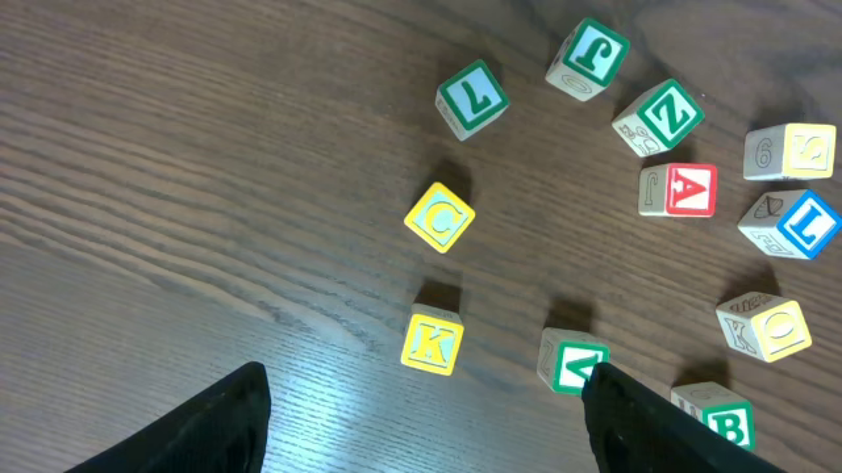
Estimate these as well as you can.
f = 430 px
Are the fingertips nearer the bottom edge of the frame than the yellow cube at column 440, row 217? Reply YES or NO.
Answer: YES.
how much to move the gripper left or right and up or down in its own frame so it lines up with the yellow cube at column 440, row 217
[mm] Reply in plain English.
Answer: The alignment correction needed for the yellow cube at column 440, row 217 in the gripper's own frame is 9 millimetres right and 23 millimetres down.
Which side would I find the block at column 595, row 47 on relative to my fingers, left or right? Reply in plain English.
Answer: In the photo, the block at column 595, row 47 is found to the right of the gripper.
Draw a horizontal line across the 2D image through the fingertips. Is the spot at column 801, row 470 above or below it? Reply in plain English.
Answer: The spot at column 801, row 470 appears below the fingertips in the 2D image.
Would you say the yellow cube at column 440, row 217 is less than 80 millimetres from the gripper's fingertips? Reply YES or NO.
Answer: NO
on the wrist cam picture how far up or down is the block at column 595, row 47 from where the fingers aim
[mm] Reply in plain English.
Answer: In the end effector frame, the vertical misalignment between the approach axis and the block at column 595, row 47 is 63 millimetres up.
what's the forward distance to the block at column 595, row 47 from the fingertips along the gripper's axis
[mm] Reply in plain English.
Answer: The approach depth from the fingertips to the block at column 595, row 47 is about 190 millimetres.
